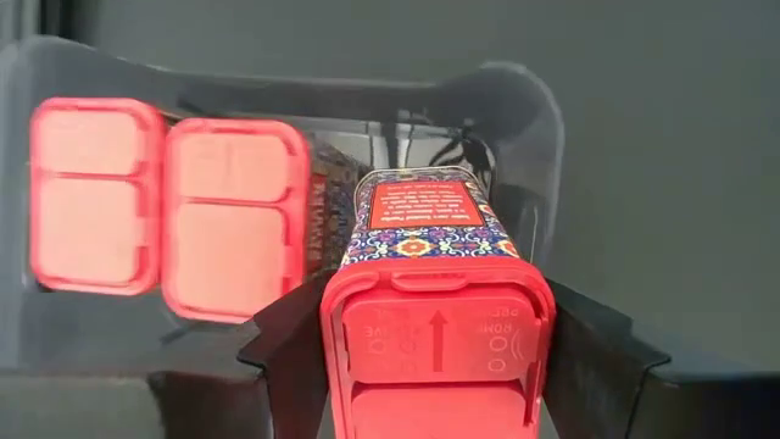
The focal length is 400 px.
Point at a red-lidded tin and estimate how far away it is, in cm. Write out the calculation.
Position in the image: (436, 311)
Opposite edges: (322, 303), (553, 303)
Span in the image = 553 - 322 = 231 px
True span ≈ 4.5 cm
Distance from the camera = focal length × true span / span in the image = 400 × 4.5 / 231 = 7.8 cm
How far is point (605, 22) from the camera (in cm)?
18.6
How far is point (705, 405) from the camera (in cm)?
4.7
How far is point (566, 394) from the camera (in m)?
0.080
